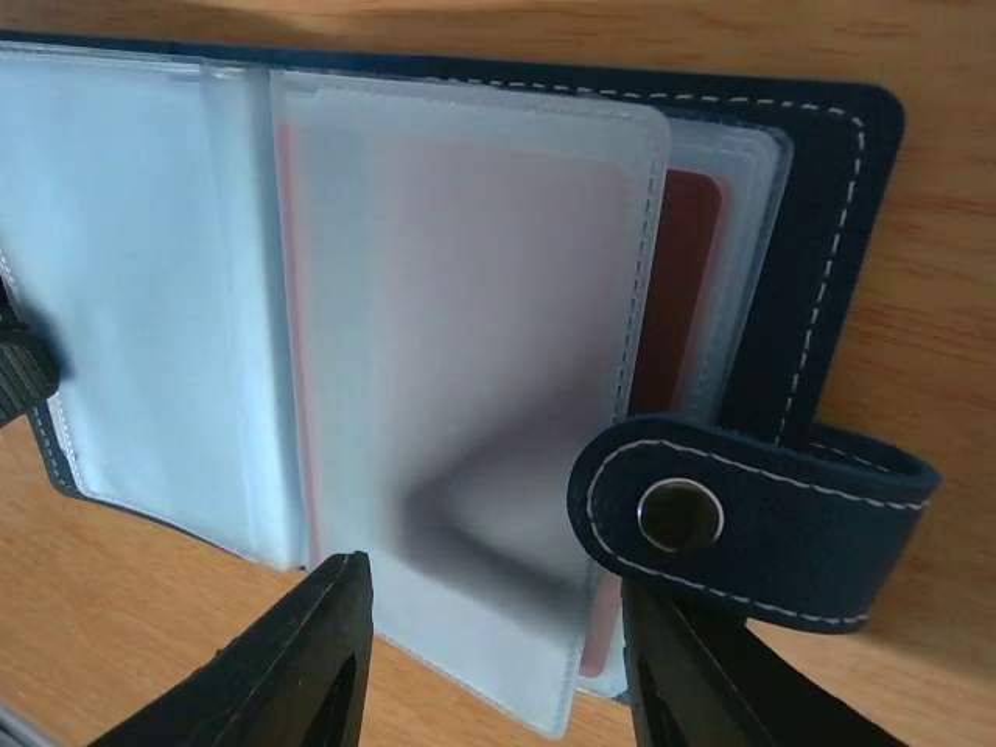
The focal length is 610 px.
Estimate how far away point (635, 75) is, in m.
0.073
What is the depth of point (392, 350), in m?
0.089
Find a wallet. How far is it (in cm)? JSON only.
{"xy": [486, 326], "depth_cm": 8.1}
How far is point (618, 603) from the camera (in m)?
0.091
